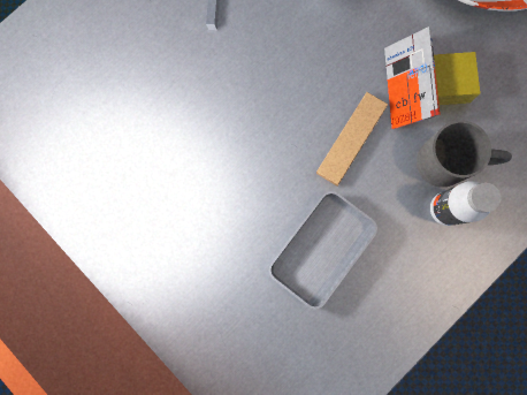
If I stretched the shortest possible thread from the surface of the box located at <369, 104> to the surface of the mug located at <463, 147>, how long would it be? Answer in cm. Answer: approximately 7 cm
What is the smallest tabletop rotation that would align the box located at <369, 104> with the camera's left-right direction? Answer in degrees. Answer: approximately 57 degrees
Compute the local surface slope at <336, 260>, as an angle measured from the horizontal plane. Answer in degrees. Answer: approximately 0 degrees
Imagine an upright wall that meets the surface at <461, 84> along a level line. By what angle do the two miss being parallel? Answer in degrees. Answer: approximately 90 degrees
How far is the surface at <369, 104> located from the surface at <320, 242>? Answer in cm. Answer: approximately 19 cm
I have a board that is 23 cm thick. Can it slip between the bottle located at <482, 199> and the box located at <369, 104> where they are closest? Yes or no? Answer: no
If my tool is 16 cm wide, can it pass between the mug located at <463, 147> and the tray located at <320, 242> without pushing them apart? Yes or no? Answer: no
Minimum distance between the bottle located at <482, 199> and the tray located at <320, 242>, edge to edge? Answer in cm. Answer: approximately 8 cm
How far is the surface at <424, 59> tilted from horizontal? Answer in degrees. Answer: approximately 49 degrees
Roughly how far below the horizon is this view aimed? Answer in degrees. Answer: approximately 81 degrees
